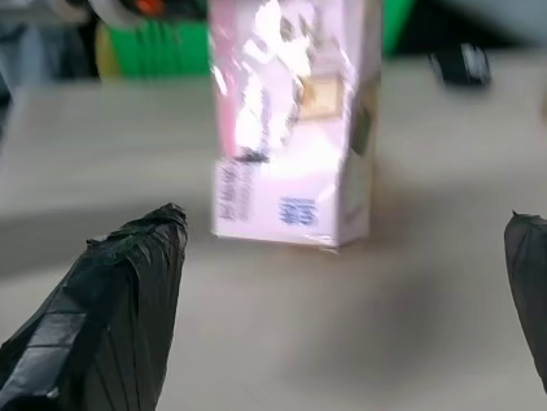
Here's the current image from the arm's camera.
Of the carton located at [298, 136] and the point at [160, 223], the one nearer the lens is the point at [160, 223].
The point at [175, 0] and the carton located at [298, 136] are 3.6 inches apart.
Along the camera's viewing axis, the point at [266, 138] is 10.1 inches out.
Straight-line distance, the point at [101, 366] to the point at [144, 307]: 0.6 inches.
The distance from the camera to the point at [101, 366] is 2.5 inches.
